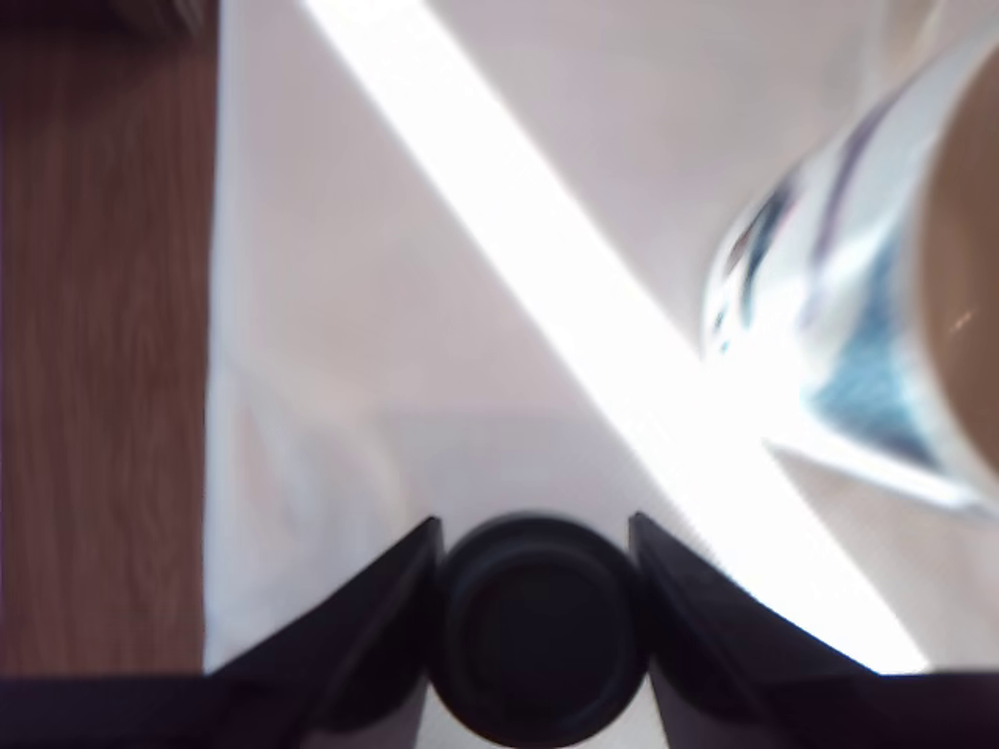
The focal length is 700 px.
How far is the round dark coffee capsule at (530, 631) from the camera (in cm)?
10.5
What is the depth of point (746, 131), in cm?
16.8
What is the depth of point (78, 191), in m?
0.676
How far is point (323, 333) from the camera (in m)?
0.161
